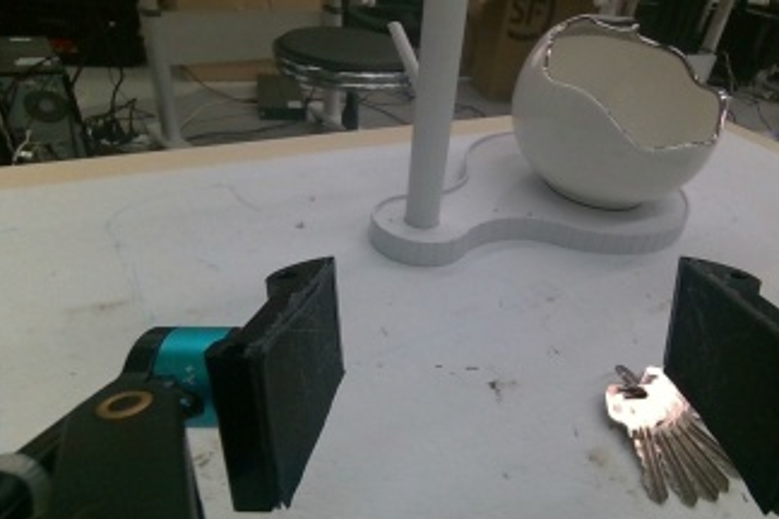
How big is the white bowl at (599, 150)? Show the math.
Physical size ≈ 12.4 cm
Edges: (524, 63), (696, 170)
Size in pixels = √((696 − 524)² + (170 − 63)²) = 203 px
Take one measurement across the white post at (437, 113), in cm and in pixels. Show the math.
Physical size ≈ 1.9 cm
Edges: (415, 111), (453, 115)
Size in pixels = √((453 − 415)² + (115 − 111)²) = 38 px
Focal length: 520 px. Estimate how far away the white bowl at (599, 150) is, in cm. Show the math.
Depth = focal length × physical size / size in pixels = 520 × 12.4 / 203 = 31.8 cm
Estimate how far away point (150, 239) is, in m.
0.276
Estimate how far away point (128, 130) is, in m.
1.703
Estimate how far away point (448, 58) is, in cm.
24.8
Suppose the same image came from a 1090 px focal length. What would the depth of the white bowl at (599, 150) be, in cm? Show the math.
Depth = focal length × physical size / size in pixels = 1090 × 12.4 / 203 = 66.6 cm
